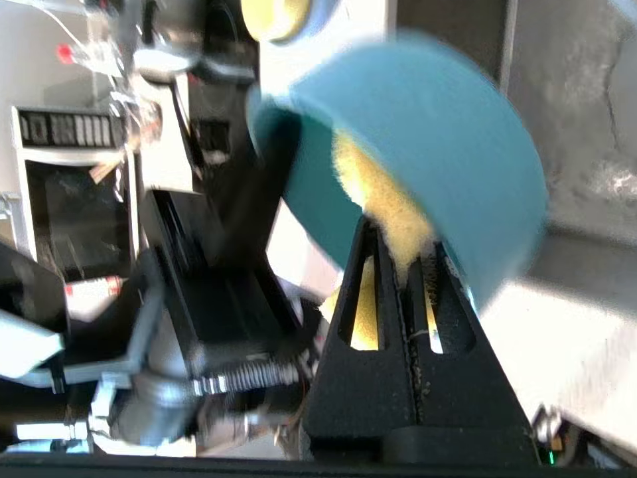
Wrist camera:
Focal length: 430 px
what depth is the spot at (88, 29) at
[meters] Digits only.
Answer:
1.443
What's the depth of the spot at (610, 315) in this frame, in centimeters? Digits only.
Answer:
30.0
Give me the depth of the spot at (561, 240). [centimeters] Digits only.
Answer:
48.8
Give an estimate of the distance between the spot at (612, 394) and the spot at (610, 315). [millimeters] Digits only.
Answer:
62
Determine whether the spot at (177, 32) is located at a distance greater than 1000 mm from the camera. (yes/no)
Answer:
no
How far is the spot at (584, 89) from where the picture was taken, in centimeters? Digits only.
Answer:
47.5
